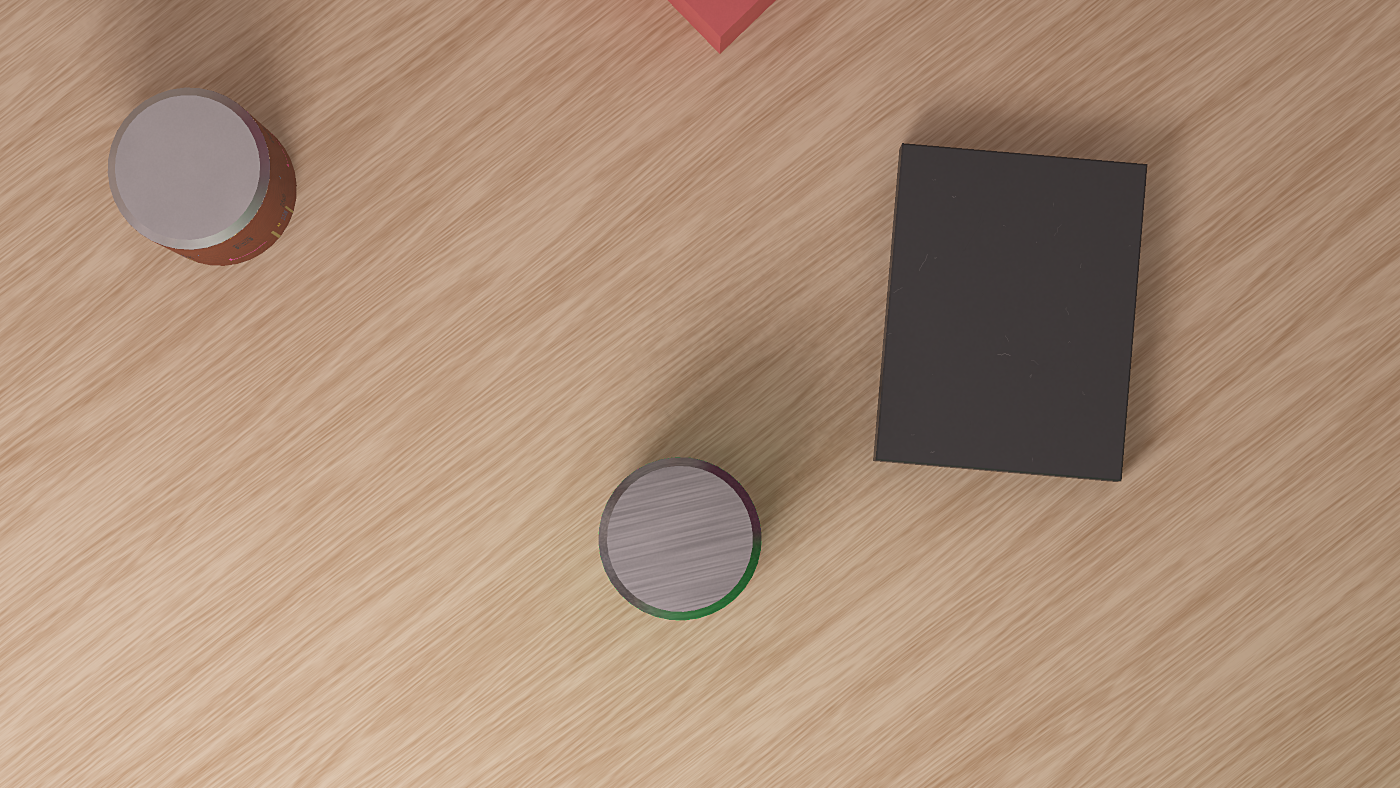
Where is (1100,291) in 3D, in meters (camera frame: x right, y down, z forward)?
(0.191, -0.049, 1.630)

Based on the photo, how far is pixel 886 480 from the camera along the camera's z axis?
1.653 meters

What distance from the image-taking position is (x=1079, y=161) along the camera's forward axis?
1.632 m

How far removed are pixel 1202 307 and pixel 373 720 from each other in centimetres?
44.9

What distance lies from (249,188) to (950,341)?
34.1 cm

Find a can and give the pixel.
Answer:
(201, 177)

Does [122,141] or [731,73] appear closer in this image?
[122,141]

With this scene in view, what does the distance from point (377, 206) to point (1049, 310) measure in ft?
1.080

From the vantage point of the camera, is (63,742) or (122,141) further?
(63,742)

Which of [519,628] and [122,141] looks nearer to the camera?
[122,141]

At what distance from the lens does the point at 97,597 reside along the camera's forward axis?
165.1cm

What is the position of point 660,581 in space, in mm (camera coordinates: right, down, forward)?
(-18, 85, 1541)

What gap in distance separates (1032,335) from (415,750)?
35.8cm

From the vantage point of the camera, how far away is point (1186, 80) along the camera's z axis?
5.444ft

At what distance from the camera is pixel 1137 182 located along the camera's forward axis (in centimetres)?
163.1

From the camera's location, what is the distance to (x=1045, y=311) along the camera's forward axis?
5.345 ft

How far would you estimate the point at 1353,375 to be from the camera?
1.654m

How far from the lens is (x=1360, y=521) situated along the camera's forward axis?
1.652 metres
